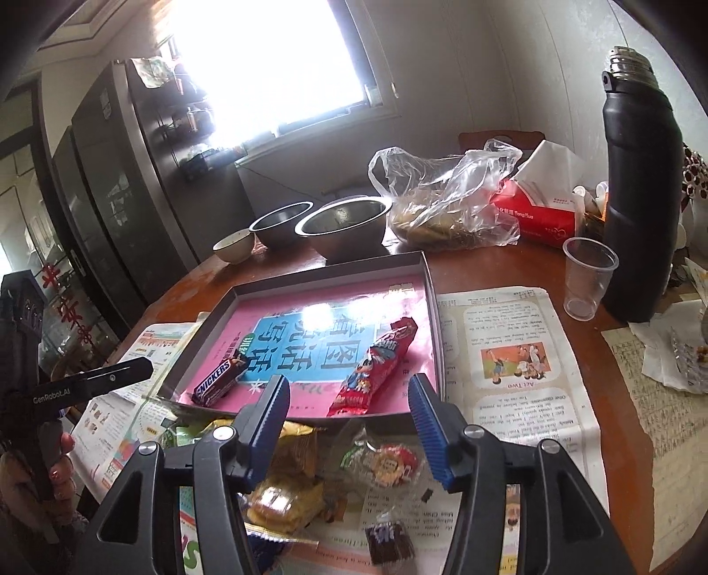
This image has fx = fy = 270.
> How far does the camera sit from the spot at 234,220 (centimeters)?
127.0
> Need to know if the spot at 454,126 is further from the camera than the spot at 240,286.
yep
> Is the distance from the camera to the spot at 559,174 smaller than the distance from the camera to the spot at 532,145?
yep
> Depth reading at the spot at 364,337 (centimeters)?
28.7
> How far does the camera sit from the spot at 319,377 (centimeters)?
25.8
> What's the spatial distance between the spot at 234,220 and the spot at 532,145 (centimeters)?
147.8
